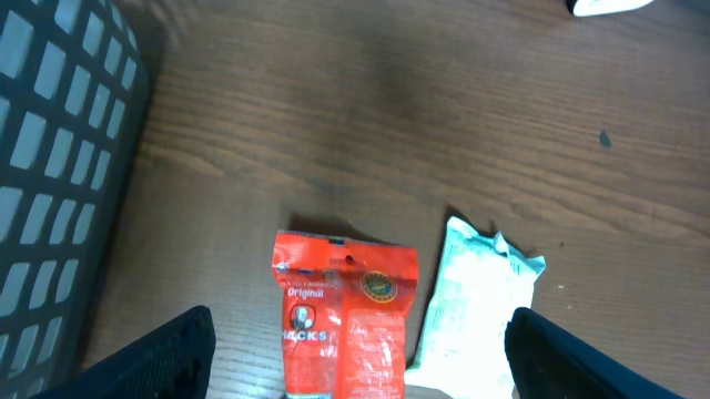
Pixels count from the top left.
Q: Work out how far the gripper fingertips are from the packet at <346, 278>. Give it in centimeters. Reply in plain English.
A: Measured at the fingertips, my distance to the packet at <346, 278> is 16.8 cm.
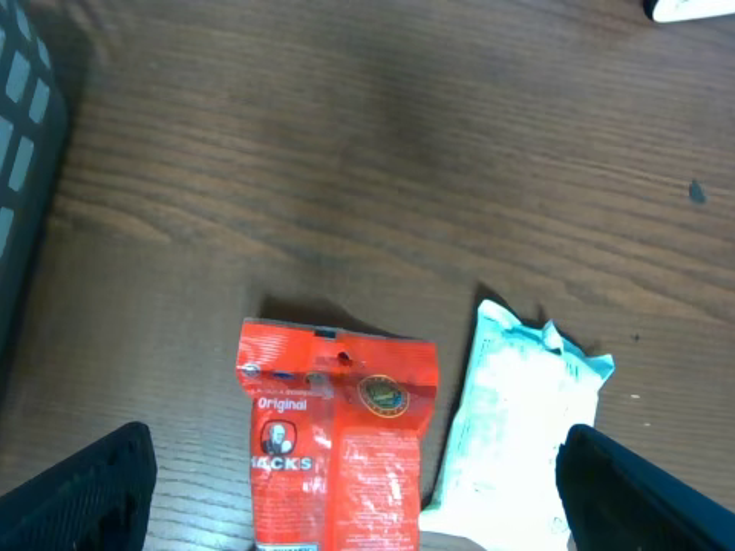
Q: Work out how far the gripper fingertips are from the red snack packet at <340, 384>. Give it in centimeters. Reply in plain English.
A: Measured at the fingertips, my distance to the red snack packet at <340, 384> is 16.8 cm.
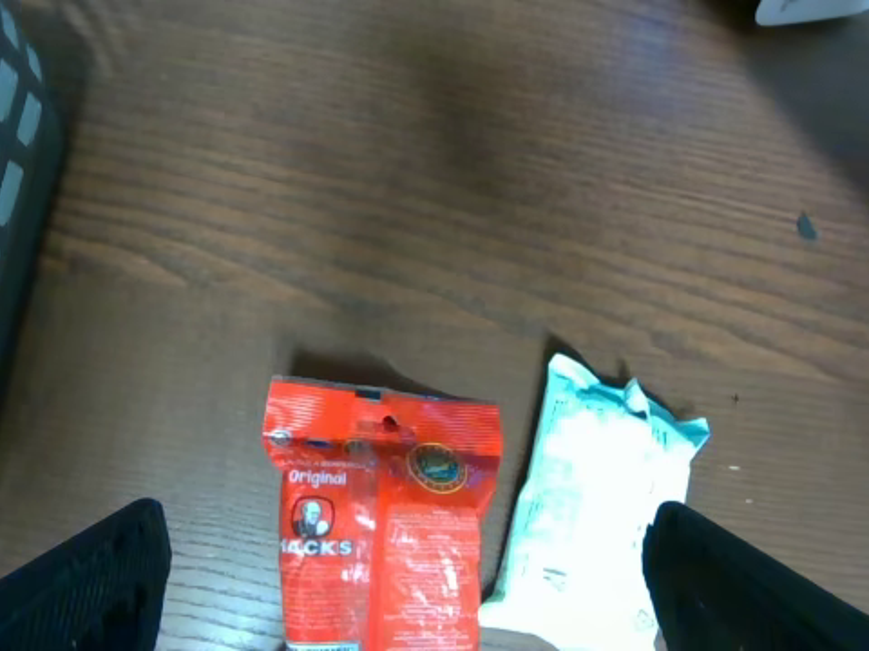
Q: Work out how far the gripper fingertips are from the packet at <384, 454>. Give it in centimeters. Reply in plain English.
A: Measured at the fingertips, my distance to the packet at <384, 454> is 16.8 cm.
